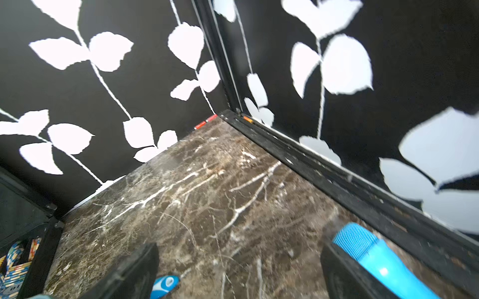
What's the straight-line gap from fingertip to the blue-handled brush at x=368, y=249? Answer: 152mm
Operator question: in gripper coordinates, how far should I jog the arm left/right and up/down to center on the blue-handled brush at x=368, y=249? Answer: right 129mm and down 65mm
